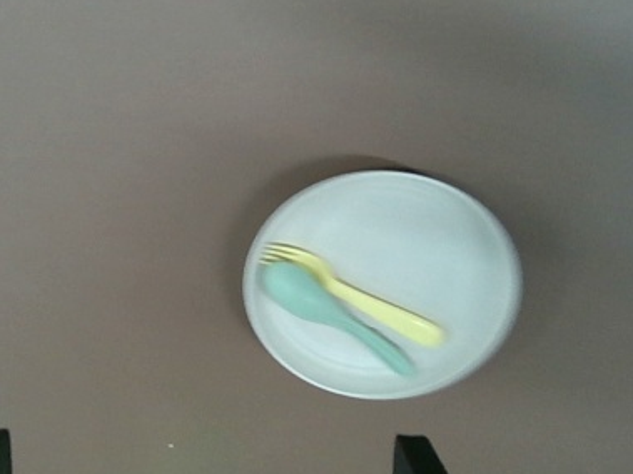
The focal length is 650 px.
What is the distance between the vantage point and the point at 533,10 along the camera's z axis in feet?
1.40

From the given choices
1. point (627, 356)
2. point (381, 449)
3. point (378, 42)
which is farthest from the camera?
point (381, 449)

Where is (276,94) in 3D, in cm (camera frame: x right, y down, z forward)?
(-2.9, -10.1, 45.4)

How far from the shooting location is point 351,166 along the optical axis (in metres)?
0.48

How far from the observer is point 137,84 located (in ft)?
1.48

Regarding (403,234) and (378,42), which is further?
(403,234)

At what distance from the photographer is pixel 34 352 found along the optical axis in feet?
1.84

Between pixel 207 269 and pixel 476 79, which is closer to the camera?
pixel 476 79

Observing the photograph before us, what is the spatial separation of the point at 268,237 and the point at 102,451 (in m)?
0.29

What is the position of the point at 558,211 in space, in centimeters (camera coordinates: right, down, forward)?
(17.4, -1.9, 49.0)

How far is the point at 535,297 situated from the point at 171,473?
0.38 metres

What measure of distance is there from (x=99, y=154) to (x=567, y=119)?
0.34 m

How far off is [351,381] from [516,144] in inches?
9.02

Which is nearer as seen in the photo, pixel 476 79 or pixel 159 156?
pixel 476 79

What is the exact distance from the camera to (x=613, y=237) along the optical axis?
499 mm

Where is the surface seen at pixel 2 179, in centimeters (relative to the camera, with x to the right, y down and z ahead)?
(-24.8, -4.6, 48.6)

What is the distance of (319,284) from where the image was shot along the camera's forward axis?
1.664ft

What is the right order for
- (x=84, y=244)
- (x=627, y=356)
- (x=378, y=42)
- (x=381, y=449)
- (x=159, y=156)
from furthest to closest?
(x=381, y=449) > (x=627, y=356) > (x=84, y=244) > (x=159, y=156) > (x=378, y=42)

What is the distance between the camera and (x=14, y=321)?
0.55m

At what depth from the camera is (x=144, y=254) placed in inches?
20.26

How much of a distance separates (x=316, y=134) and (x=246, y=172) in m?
0.06

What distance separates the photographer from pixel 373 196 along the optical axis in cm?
48.6

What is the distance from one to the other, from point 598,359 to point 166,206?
0.37 metres
